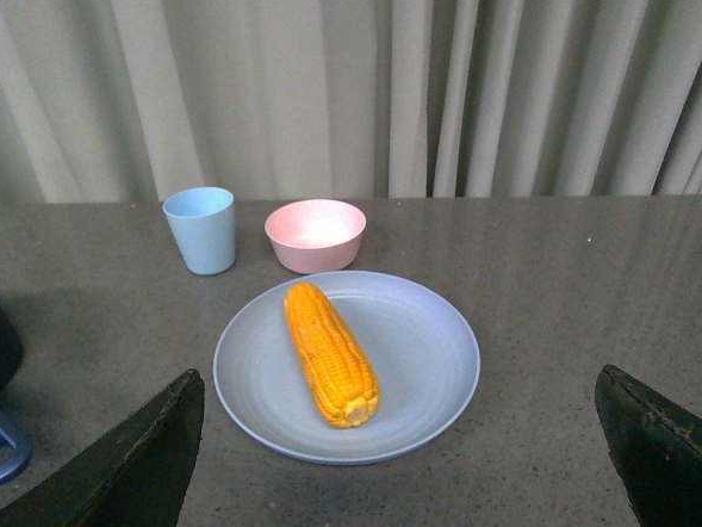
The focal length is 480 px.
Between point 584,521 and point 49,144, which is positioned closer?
point 584,521

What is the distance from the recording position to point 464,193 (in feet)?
2.418

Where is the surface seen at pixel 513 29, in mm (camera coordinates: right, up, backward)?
(198, 286, -577)

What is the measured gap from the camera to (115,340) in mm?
460

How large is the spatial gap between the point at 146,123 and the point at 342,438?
0.521 m

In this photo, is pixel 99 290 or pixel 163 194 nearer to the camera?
pixel 99 290

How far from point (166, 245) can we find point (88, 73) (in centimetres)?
25.4

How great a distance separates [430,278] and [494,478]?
252 mm

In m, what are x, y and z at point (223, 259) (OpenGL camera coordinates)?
(-0.147, 0.005, -0.551)

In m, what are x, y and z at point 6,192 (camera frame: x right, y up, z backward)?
(-0.538, 0.111, -0.746)

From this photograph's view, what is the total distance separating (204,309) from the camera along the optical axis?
0.500 meters

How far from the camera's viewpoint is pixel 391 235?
62.8 cm

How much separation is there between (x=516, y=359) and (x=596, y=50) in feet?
1.486

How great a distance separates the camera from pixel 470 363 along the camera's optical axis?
39.1cm

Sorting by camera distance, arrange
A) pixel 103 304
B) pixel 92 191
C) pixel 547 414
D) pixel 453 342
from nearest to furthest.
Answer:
pixel 547 414
pixel 453 342
pixel 103 304
pixel 92 191

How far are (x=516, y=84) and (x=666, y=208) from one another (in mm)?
299

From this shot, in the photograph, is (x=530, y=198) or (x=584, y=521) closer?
(x=584, y=521)

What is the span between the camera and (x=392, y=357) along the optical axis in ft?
1.390

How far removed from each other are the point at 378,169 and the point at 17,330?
0.498m

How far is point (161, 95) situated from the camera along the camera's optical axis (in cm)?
63.2

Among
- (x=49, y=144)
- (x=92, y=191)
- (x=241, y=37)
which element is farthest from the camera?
(x=92, y=191)

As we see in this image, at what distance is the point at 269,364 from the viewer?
41.9 cm

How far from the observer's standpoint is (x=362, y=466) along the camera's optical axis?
33.7cm
